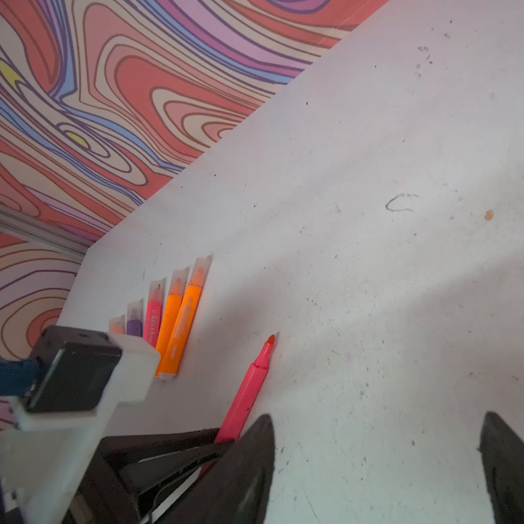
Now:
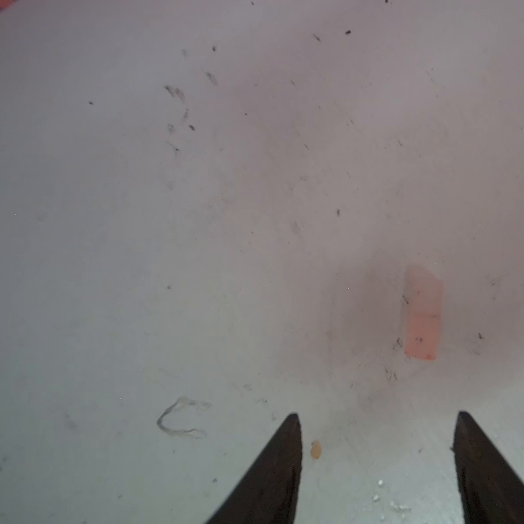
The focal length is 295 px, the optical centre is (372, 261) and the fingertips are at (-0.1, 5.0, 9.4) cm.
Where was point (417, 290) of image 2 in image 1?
out of view
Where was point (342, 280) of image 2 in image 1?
out of view
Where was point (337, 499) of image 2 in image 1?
[502, 243]
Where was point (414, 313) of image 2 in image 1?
out of view
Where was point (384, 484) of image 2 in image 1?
out of view
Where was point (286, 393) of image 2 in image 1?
[472, 185]
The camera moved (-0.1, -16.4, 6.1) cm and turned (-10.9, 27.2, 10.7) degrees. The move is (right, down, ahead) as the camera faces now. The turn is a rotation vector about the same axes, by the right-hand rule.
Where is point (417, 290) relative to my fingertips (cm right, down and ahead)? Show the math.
Same point in image 1: out of view, so can't triangulate
Depth ≈ 15.3 cm
Right of the camera = (x - centre x) · depth / focal length = (417 - 372) · 15.3 / 295 = 2.3 cm
Down from the camera = (y - centre y) · depth / focal length = (290 - 261) · 15.3 / 295 = 1.5 cm
From the fingertips = (right, down, depth) - fingertips = (2.3, 1.5, 15.3) - (-0.1, 5.0, 9.4) = (2.4, -3.5, 5.9) cm
Would the fingertips close on that exact spot? no
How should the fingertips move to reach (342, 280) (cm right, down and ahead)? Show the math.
Same point in image 1: out of view, so can't triangulate
Depth ≈ 16.0 cm
Right of the camera = (x - centre x) · depth / focal length = (342 - 372) · 16.0 / 295 = -1.6 cm
Down from the camera = (y - centre y) · depth / focal length = (280 - 261) · 16.0 / 295 = 1.0 cm
From the fingertips = (right, down, depth) - fingertips = (-1.6, 1.0, 16.0) - (-0.1, 5.0, 9.4) = (-1.5, -4.0, 6.6) cm
Would the fingertips close on that exact spot? no
